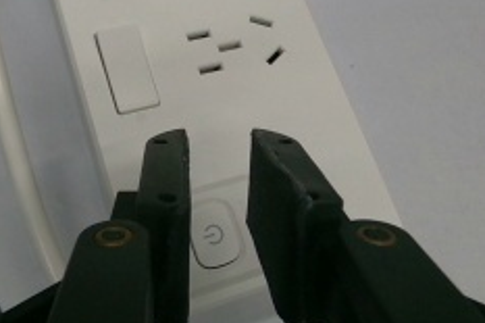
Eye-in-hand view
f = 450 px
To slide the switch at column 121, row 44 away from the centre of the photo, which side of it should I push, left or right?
right
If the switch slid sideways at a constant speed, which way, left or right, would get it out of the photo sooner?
left
